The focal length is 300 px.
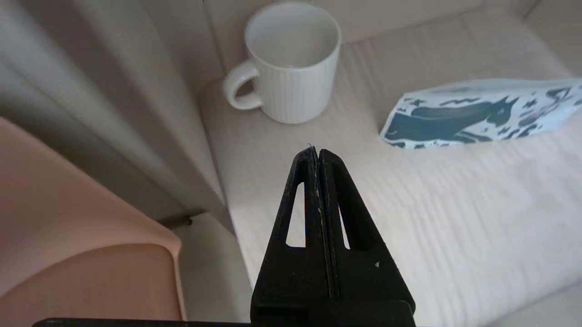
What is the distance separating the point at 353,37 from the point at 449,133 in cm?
18.1

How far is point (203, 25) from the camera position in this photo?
0.979 ft

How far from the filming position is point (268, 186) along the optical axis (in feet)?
1.007

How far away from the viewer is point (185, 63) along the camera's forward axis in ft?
1.065

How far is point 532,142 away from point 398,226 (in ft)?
0.622

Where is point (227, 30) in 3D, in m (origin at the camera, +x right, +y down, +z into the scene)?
(-0.069, -0.145, 0.313)

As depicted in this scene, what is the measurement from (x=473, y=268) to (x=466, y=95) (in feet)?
0.556

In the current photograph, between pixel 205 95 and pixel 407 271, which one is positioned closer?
pixel 407 271

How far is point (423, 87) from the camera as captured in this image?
36.4 centimetres

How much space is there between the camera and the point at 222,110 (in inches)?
13.39

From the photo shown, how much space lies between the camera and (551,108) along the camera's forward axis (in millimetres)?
300

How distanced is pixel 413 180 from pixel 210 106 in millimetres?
242

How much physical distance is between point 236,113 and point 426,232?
24.1 centimetres

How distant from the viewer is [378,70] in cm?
37.4

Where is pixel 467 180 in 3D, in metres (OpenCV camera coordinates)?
(0.190, 0.015, 0.318)

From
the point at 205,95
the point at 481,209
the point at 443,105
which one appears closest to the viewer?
the point at 443,105

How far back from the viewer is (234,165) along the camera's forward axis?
31.3cm

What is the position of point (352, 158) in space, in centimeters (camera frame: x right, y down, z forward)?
(6.7, -0.9, 32.5)

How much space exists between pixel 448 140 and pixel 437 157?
0.022 meters

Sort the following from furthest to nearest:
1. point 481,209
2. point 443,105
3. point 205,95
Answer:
point 205,95 → point 481,209 → point 443,105

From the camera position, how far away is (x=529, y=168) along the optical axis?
0.321 meters

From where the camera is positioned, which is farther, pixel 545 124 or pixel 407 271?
pixel 545 124

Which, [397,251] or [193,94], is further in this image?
[193,94]
